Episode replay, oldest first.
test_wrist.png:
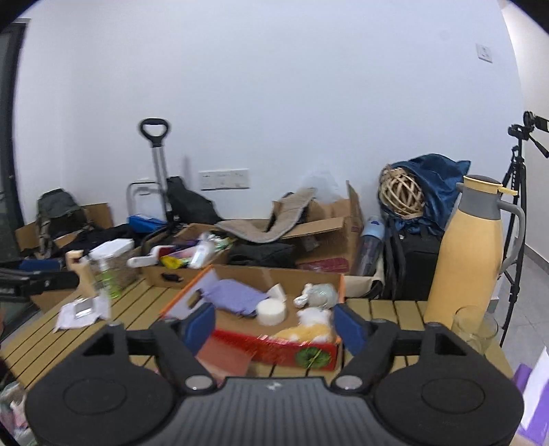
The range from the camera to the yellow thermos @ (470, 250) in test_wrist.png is 33.7 centimetres.
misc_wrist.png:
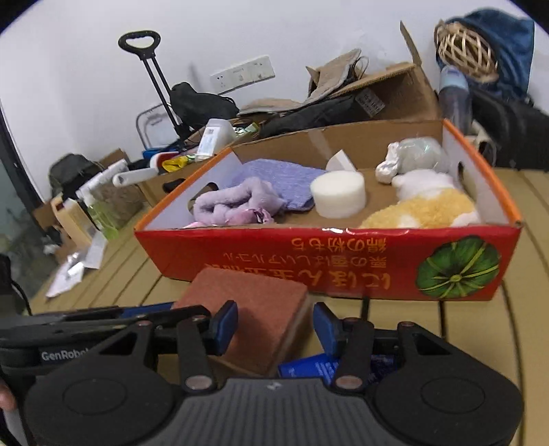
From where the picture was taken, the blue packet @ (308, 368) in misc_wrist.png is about 11.6 centimetres away.
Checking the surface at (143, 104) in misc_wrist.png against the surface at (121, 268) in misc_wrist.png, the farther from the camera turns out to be the surface at (143, 104) in misc_wrist.png.
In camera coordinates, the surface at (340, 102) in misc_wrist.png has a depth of 34.3 centimetres.
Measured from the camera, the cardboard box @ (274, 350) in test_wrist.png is 38.4 centimetres away.
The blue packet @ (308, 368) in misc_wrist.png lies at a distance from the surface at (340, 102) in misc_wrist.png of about 37.5 centimetres.
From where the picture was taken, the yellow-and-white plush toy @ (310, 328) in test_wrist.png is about 41.4 centimetres away.
